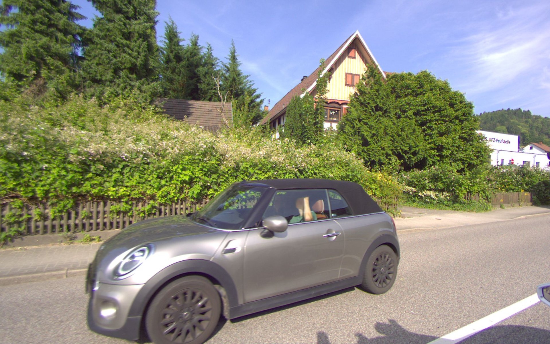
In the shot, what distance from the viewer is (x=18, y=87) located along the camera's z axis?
11.3 meters

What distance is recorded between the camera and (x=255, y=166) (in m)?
7.40

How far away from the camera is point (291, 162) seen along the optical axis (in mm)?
7867

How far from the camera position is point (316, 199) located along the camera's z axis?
4.31m

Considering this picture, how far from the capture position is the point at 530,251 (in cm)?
580

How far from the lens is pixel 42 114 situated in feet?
33.5

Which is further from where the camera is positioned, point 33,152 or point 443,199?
point 443,199

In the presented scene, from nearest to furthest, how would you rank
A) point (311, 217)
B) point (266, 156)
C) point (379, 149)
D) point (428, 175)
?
point (311, 217) < point (266, 156) < point (428, 175) < point (379, 149)

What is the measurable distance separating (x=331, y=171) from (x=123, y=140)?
5686mm

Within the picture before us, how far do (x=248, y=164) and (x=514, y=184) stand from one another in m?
17.8

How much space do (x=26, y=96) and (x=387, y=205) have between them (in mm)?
13745

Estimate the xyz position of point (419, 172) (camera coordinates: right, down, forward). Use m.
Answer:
(7.60, -0.07, 15.07)

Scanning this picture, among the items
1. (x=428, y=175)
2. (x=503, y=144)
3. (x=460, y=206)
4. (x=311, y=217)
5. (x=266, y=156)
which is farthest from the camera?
(x=503, y=144)

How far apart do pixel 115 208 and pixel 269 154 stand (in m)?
4.19

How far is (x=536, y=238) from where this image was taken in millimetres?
6949

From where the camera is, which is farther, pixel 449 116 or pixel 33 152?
pixel 449 116

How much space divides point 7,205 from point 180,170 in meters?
2.90

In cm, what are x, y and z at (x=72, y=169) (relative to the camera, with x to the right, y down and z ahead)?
(-383, -8, 526)

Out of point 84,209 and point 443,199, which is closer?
point 84,209

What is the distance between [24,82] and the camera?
11295 mm

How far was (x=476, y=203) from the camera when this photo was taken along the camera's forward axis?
490 inches

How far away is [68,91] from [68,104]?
0.46 m

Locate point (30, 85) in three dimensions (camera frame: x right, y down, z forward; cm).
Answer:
(-985, -341, 1129)
